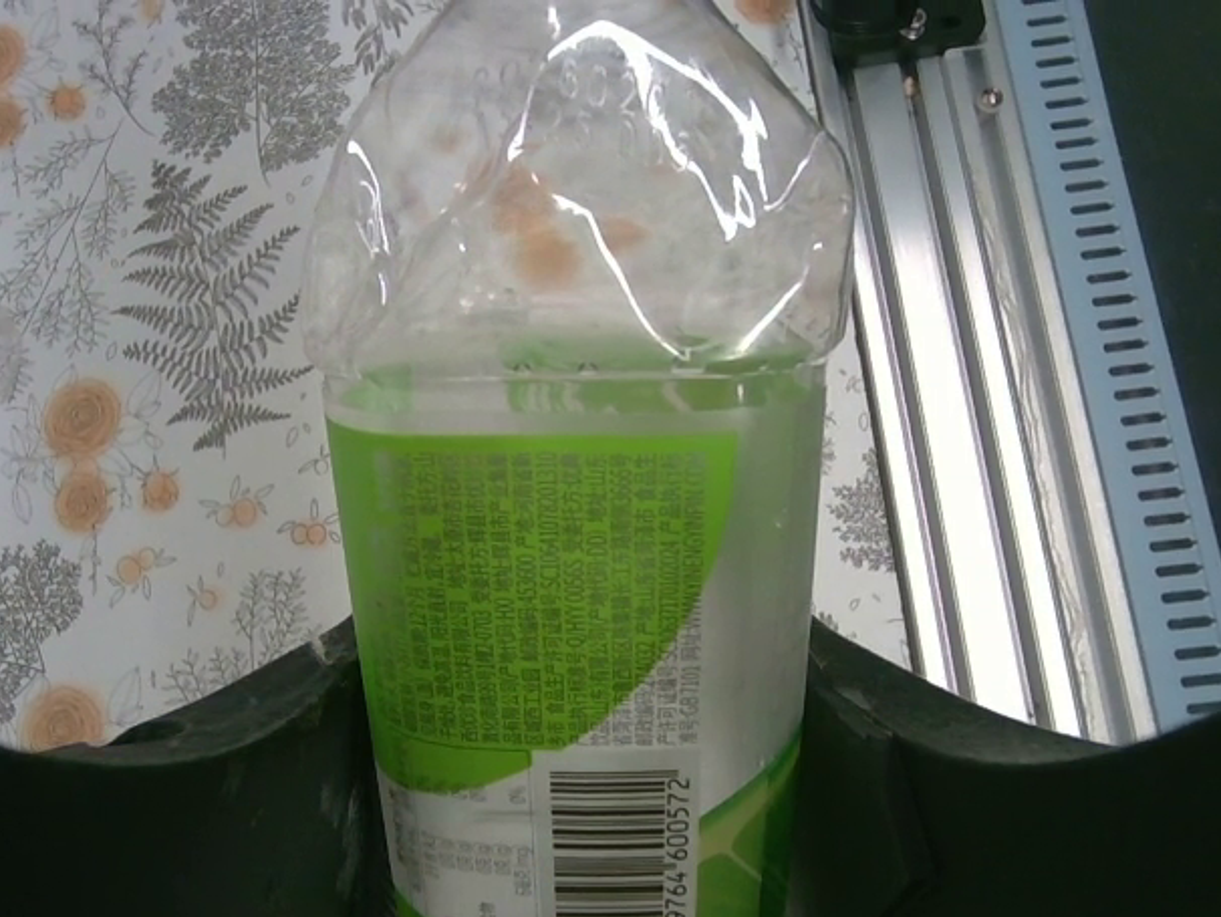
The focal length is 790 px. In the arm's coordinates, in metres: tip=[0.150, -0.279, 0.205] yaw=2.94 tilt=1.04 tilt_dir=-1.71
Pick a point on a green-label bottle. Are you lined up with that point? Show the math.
Green-label bottle: at (577, 605)
Spot straight below the gripper: (587, 584)
Error right in the picture ≈ 0.008 m
Error up in the picture ≈ -0.005 m
Picture right, in the arm's axes = (cos(yaw), sin(yaw)) = (cos(2.94), sin(2.94)) = (-0.980, 0.200)
Picture up, in the arm's axes = (-sin(yaw), cos(yaw)) = (-0.200, -0.980)
Move = error right · picture right + error up · picture up = 0.008 · (-0.980, 0.200) + (-0.005) · (-0.200, -0.980) = (-0.007, 0.006) m
New position = tip + move = (0.150, -0.279) + (-0.007, 0.006) = (0.143, -0.273) m
Length of the move = √((-0.007)² + 0.006²) = 0.009 m
Lined up (within 0.02 m)? 0.009 < 0.02, so yes
